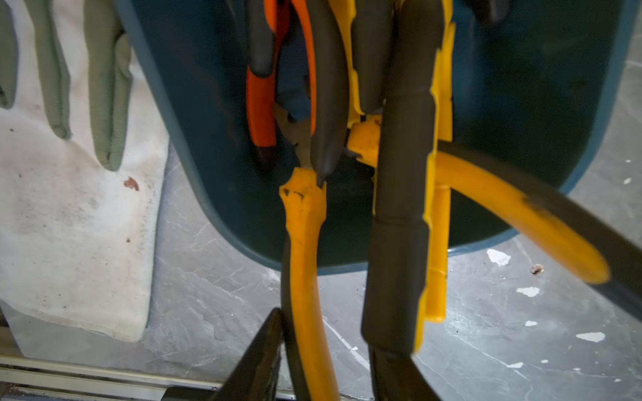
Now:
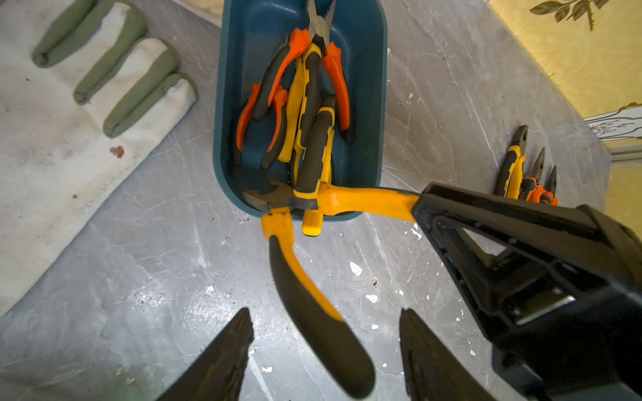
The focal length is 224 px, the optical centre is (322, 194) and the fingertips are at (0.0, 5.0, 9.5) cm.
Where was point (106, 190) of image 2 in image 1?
[147, 229]
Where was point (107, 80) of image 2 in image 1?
[68, 93]
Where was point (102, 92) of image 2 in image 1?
[73, 114]
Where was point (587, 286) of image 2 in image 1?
out of view
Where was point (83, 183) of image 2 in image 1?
[127, 225]
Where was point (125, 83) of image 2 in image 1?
[81, 90]
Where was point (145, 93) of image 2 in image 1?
[108, 93]
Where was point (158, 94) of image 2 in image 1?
[124, 86]
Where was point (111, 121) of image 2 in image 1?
[101, 153]
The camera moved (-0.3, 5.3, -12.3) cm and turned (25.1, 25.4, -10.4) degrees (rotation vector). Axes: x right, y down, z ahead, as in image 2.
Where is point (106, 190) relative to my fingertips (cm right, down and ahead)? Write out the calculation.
Match in image 1: (147, 229)
Lens distortion: small
Without the rotation = (147, 229) rotated by (-25.1, -25.4, 10.4) degrees = (-254, 345)
Parallax in x = -254 - 106 = -360 px
Pixels from centre = -254 - 322 = -576 px
Depth = (focal length * move right - pixels from centre * move ahead) / parallax = (224 * (-0.3) - (-576) * (-12.3)) / (-360) = (-67.2 - 7084.8) / (-360) = -7152 / (-360) = 19.9 cm
Right of the camera = (x - centre x) * depth / focal length = (106 - 322) * 19.9 / 224 = -19.2 cm
Down from the camera = (y - centre y) * depth / focal length = (190 - 194) * 19.9 / 224 = -0.4 cm
Offset = (right, down, depth) - fingertips = (-19.2, -0.4, 19.9) - (0.0, 5.0, 9.5) = (-19.2, -5.4, 10.4) cm
If I closed now, would that point be between the fingertips? no
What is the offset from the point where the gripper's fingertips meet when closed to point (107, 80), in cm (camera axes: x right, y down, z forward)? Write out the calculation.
Match in image 1: (68, 93)
Lens distortion: small
Without the rotation = (68, 93) rotated by (-25.1, -25.4, 10.4) degrees = (-220, 68)
Parallax in x = -220 - 107 = -327 px
Pixels from centre = -220 - 322 = -542 px
Depth = (focal length * move right - pixels from centre * move ahead) / parallax = (224 * (-0.3) - (-542) * (-12.3)) / (-327) = (-67.2 - 6666.6) / (-327) = -6733.8 / (-327) = 20.6 cm
Right of the camera ~ -19.8 cm
Down from the camera ~ -9.8 cm
Offset = (right, down, depth) - fingertips = (-19.8, -9.8, 20.6) - (0.0, 5.0, 9.5) = (-19.8, -14.8, 11.1) cm
If I closed now, would that point be between the fingertips? no
